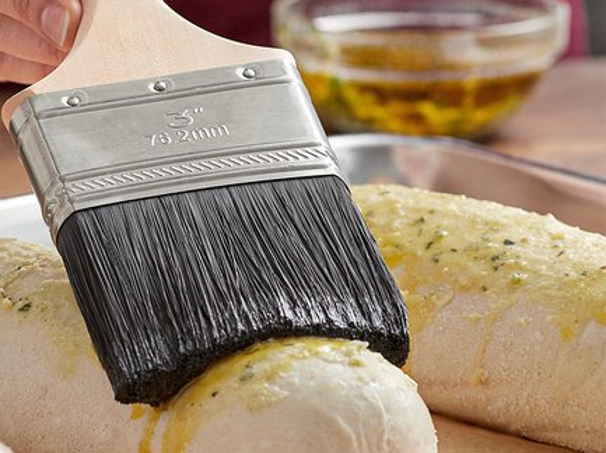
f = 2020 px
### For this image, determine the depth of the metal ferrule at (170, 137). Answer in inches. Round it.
20 in

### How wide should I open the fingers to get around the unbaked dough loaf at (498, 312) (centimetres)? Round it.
6 cm

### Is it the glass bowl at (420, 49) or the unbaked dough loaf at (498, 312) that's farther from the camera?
The glass bowl

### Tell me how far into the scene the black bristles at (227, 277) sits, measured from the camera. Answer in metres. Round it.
0.50 m

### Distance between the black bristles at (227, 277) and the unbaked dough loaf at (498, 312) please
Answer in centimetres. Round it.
10 cm

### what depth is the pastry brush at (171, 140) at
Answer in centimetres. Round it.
52 cm

